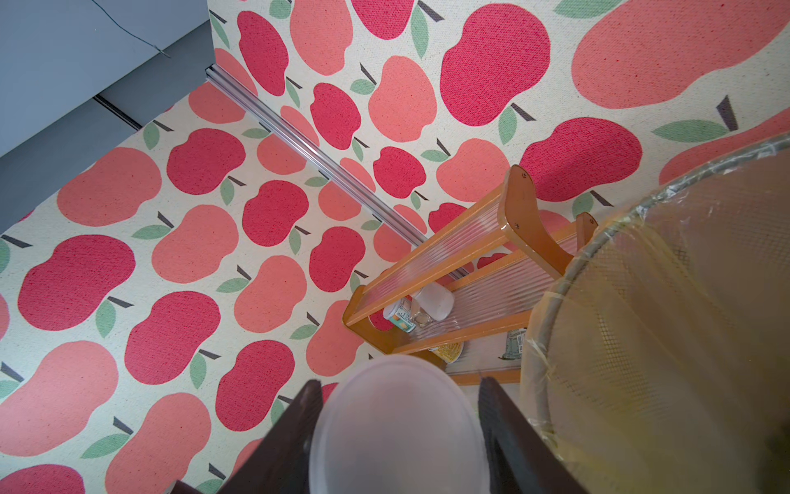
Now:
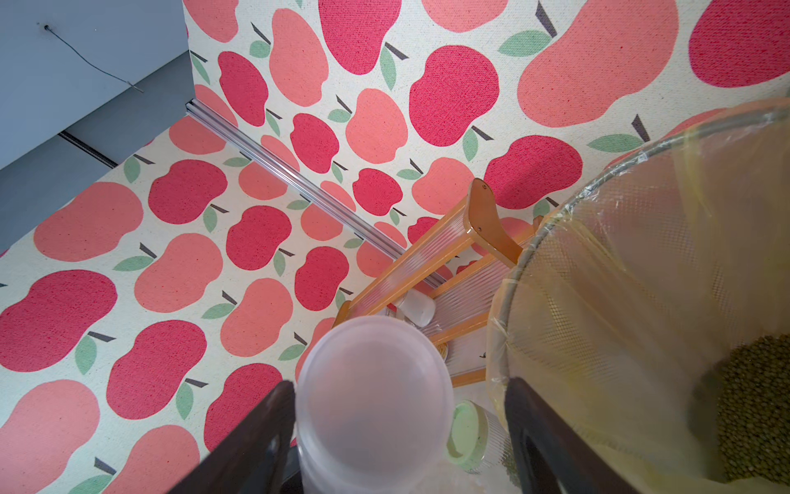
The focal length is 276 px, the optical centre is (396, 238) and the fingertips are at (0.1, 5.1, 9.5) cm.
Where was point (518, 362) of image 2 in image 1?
[558, 398]
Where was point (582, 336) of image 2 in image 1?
[636, 367]
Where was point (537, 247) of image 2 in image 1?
[592, 256]
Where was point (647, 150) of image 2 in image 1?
[776, 141]
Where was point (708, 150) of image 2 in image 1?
out of view
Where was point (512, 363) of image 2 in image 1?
[552, 399]
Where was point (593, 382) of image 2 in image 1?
[649, 427]
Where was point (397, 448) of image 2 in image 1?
out of view
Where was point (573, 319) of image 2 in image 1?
[627, 345]
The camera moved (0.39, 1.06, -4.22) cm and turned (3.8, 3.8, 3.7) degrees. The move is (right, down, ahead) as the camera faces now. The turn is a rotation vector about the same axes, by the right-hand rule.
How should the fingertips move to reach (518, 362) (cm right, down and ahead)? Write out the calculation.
Same point in image 1: (558, 398)
Lens distortion: small
With the camera's turn undone = (558, 398) rotated by (-3.8, -3.8, -3.7) degrees = (551, 406)
Shift in y = 406 − 362 = 44 px
Pixels from centre = 406 − 238 = 168 px
Depth = (focal length × move down − pixels from centre × move ahead) ÷ shift = (276 × 1.06 − 168 × (-4.22)) ÷ 44 = (292.56 − (-708.96)) ÷ 44 = 1001.52 ÷ 44 = 22.8 cm
Right of the camera ≈ 10.0 cm
Down from the camera ≈ 9.5 cm
From the fingertips = (right, down, depth) − fingertips = (10.0, 9.5, 22.8) − (0.1, 5.1, 9.5) = (9.9, 4.4, 13.3) cm
Between the fingers? no
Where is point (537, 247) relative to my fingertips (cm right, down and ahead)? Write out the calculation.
Same point in image 1: (592, 256)
Lens distortion: small
With the camera's turn undone = (592, 256) rotated by (-3.8, -3.8, -3.7) degrees = (568, 262)
Shift in x = 568 − 537 = 31 px
Pixels from centre = 568 − 396 = 172 px
Depth = (focal length × move right − pixels from centre × move ahead) ÷ shift = (276 × 0.39 − 172 × (-4.22)) ÷ 31 = (107.64 − (-725.84)) ÷ 31 = 833.48 ÷ 31 = 26.9 cm
Right of the camera = (x − centre x) × depth ÷ focal length = (537 − 396) × 26.9 ÷ 276 = 13.7 cm
Down from the camera = (y − centre y) × depth ÷ focal length = (247 − 238) × 26.9 ÷ 276 = 0.9 cm
From the fingertips = (right, down, depth) − fingertips = (13.7, 0.9, 26.9) − (0.1, 5.1, 9.5) = (13.6, -4.2, 17.4) cm
Between the fingers? no
